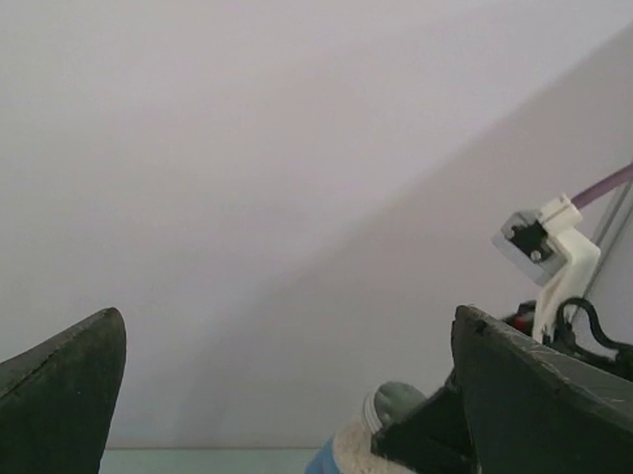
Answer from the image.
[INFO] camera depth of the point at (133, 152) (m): 0.61
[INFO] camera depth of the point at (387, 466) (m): 0.37
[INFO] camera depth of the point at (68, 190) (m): 0.60
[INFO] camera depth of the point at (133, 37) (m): 0.55
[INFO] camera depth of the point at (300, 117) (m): 0.66
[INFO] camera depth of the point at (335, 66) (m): 0.65
